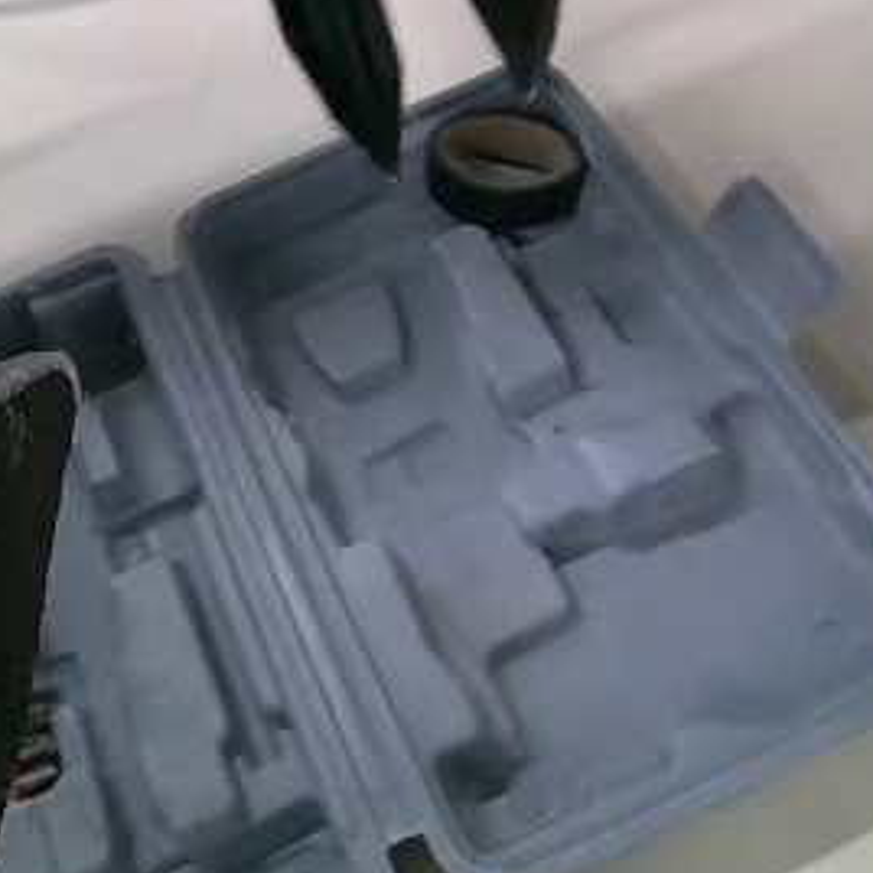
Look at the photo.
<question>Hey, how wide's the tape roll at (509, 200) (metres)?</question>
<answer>It's about 0.045 metres across.</answer>
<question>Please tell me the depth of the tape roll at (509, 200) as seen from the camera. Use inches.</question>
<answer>Approximately 13.4 inches.</answer>
